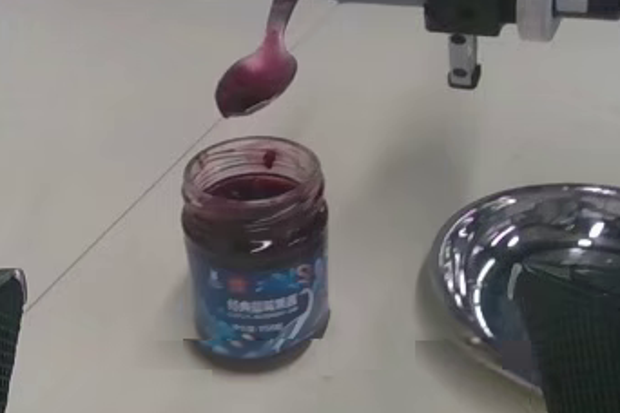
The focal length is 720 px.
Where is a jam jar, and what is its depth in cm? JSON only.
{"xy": [254, 220], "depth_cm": 24.7}
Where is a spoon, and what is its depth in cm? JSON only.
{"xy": [261, 75], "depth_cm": 29.9}
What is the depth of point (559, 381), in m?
0.090
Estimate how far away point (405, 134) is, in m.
0.428
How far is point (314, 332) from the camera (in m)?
0.282
